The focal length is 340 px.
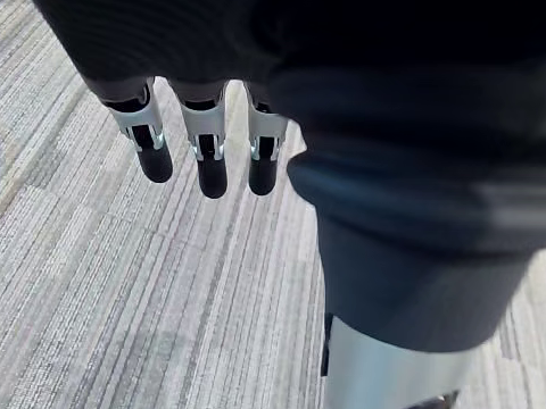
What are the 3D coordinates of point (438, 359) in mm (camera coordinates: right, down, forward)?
(35, 33, 71)

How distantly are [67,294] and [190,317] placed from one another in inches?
5.25

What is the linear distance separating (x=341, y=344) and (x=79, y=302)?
377 millimetres

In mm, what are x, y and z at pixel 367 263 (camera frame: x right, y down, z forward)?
(19, 12, 67)

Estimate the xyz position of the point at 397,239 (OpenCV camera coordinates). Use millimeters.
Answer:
(22, 6, 60)

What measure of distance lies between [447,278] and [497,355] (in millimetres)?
626

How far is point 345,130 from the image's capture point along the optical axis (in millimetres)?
62

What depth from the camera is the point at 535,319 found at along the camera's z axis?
1.995ft

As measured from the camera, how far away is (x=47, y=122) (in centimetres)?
45.6

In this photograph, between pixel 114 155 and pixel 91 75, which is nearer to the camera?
pixel 91 75

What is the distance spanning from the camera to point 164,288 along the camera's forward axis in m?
0.41

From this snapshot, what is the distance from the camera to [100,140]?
18.55 inches

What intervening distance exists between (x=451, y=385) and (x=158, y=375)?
359mm

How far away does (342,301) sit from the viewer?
0.07 meters

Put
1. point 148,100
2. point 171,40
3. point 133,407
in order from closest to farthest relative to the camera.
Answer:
point 171,40 < point 148,100 < point 133,407

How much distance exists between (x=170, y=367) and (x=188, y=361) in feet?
0.07

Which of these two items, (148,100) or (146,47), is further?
(148,100)

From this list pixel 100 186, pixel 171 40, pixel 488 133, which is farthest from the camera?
pixel 100 186

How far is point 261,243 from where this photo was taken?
48.4cm

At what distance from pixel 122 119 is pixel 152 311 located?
1.020 ft

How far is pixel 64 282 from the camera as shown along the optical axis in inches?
14.78

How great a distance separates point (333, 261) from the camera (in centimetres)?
7.5

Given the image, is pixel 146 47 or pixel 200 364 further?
pixel 200 364
